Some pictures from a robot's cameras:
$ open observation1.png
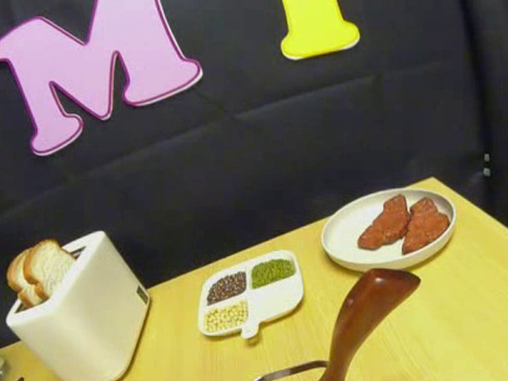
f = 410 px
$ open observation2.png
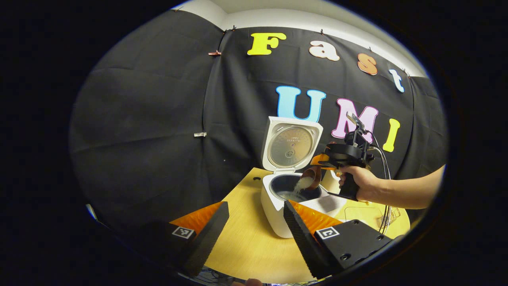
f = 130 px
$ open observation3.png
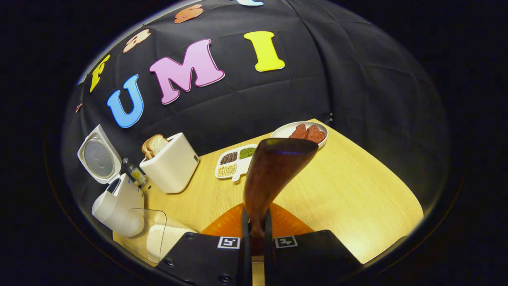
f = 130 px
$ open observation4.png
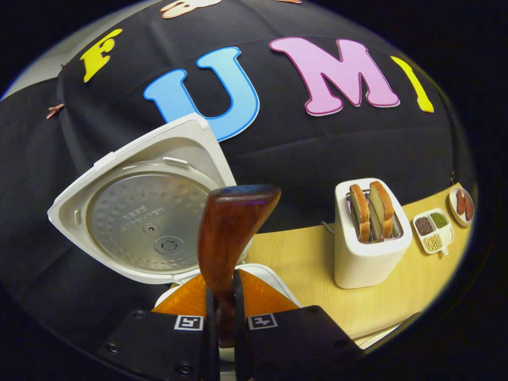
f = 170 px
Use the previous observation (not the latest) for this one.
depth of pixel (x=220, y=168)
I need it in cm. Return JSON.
{"answer_cm": 42.3}

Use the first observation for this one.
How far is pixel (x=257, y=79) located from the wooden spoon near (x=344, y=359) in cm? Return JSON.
{"answer_cm": 64.9}

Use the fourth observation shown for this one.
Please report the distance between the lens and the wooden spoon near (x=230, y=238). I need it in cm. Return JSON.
{"answer_cm": 7.0}

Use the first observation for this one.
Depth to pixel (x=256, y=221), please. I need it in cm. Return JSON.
{"answer_cm": 83.6}

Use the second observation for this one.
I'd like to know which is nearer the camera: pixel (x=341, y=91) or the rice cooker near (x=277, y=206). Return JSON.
{"answer": "rice cooker near (x=277, y=206)"}

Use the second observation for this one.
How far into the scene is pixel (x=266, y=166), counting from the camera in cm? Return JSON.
{"answer_cm": 50.5}

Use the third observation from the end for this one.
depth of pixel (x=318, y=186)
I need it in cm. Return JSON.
{"answer_cm": 43.5}

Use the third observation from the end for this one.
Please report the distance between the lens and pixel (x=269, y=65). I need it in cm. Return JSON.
{"answer_cm": 71.4}

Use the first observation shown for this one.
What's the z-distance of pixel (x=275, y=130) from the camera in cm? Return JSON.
{"answer_cm": 78.8}

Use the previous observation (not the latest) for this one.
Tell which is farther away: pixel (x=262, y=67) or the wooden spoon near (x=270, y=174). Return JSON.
{"answer": "pixel (x=262, y=67)"}

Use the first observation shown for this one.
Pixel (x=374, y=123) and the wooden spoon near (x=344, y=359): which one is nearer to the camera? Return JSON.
{"answer": "wooden spoon near (x=344, y=359)"}

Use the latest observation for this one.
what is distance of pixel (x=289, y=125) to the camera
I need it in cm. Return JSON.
{"answer_cm": 43.8}

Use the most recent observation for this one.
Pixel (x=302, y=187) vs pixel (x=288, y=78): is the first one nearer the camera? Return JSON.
{"answer": false}

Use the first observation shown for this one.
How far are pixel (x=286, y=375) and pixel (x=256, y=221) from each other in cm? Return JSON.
{"answer_cm": 55.7}

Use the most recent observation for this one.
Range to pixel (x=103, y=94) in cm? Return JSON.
{"answer_cm": 31.2}

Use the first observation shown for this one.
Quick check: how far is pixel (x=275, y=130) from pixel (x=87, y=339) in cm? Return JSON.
{"answer_cm": 54.2}

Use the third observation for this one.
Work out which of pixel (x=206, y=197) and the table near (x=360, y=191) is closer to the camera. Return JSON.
{"answer": "table near (x=360, y=191)"}

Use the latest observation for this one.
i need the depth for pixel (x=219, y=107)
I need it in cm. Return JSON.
{"answer_cm": 40.7}

